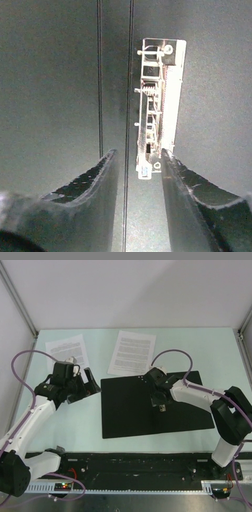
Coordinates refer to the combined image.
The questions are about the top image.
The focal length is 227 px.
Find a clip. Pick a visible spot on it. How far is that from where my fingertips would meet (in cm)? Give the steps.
Where the fingertips would meet: pixel (139, 153), depth: about 14.9 cm
Clip: pixel (160, 94), depth: about 16.0 cm
Ahead = object depth - fingertip depth = 16.0 - 14.9 = 1.1 cm
Right of the fingertips: about 1.5 cm
Down from the fingertips: about -4.0 cm
Total distance = sqrt(ahead^2 + right^2 + down^2) = sqrt(1.1^2 + 1.5^2 + (-4.0)^2) = 4.4 cm
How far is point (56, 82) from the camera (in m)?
0.156
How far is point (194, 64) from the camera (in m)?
0.156
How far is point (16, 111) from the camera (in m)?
0.162
